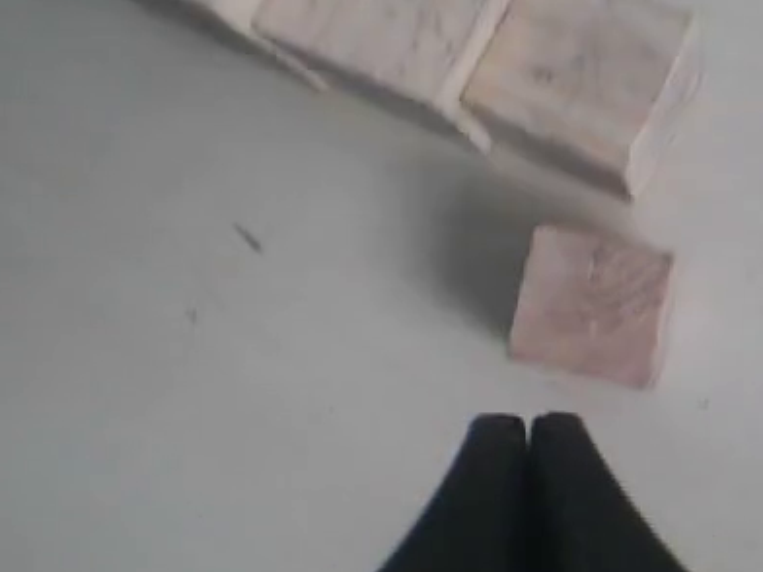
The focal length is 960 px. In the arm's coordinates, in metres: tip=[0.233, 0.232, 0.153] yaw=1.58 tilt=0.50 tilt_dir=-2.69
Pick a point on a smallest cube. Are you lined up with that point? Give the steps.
Smallest cube: pixel (592, 304)
Where the gripper would land: (632, 398)
Error right in the picture ≈ -0.011 m
Error up in the picture ≈ 0.024 m
Picture right, in the arm's axes = (cos(yaw), sin(yaw)) = (cos(1.58), sin(1.58)) = (-0.009, 1.000)
Picture up, in the arm's axes = (-sin(yaw), cos(yaw)) = (-1.000, -0.009)
Move = error right × picture right + error up × picture up = -0.011 × (-0.009, 1.000) + 0.024 × (-1.000, -0.009) = (-0.024, -0.011) m
Target = tip + move = (0.233, 0.232) + (-0.024, -0.011) = (0.209, 0.221) m
Distance to move = √((-0.024)² + (-0.011)²) = 0.026 m
Lined up (within 0.02 m)? 0.026 ≥ 0.02, so no
